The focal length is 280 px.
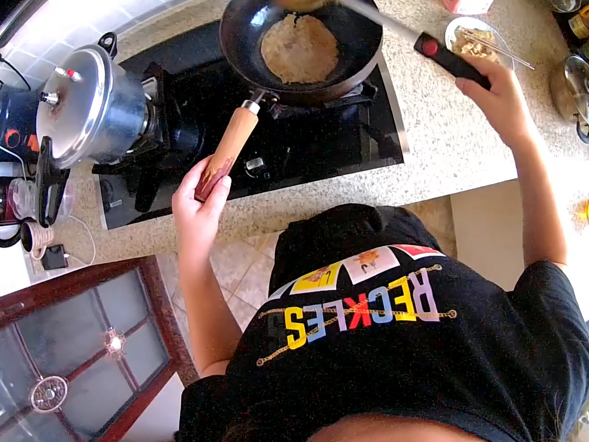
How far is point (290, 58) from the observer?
18.66 inches

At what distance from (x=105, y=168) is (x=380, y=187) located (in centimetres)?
67.4

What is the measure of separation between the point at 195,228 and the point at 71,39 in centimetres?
80.5

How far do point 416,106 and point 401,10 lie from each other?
266 millimetres

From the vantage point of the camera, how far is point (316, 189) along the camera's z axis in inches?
22.35

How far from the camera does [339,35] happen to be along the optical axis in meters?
0.457

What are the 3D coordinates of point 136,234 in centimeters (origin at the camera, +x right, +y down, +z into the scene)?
(-39.3, 3.7, 61.4)

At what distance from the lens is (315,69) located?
471 mm

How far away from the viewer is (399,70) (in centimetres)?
51.6

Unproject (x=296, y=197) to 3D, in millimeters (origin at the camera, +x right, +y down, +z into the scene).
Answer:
(4, -48, 573)

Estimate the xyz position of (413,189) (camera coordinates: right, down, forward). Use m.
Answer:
(0.250, -0.064, 0.545)

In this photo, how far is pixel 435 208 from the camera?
124.8 centimetres

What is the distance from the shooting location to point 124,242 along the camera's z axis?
62.3 cm

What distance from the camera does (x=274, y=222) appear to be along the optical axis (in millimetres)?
581

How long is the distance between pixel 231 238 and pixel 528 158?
1.807ft

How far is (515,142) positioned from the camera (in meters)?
0.230
